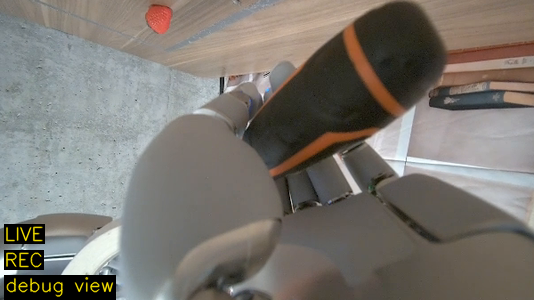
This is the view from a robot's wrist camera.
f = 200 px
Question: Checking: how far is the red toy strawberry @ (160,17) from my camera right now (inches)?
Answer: The red toy strawberry @ (160,17) is at a depth of 14.6 inches.

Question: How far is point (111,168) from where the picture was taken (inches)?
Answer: The camera sees point (111,168) at a depth of 29.9 inches.

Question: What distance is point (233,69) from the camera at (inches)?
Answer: Point (233,69) appears at a camera distance of 28.0 inches.

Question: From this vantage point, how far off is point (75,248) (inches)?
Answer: From the lens, point (75,248) is about 7.4 inches away.

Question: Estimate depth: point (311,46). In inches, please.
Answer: The range from the camera to point (311,46) is 17.3 inches.

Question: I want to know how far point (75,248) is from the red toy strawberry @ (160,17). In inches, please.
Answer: Point (75,248) and the red toy strawberry @ (160,17) are 14.3 inches apart.

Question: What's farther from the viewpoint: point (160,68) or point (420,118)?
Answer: Between point (160,68) and point (420,118), the more distant from the lens is point (160,68).

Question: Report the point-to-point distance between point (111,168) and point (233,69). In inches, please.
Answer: The distance separating point (111,168) and point (233,69) is roughly 23.4 inches.

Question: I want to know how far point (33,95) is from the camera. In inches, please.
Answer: The range from the camera to point (33,95) is 23.5 inches.

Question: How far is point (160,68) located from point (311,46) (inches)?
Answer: The segment joining point (160,68) and point (311,46) has a length of 26.4 inches.

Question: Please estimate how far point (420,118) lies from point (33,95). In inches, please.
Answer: In the real scene, point (420,118) and point (33,95) are separated by 40.4 inches, point to point.

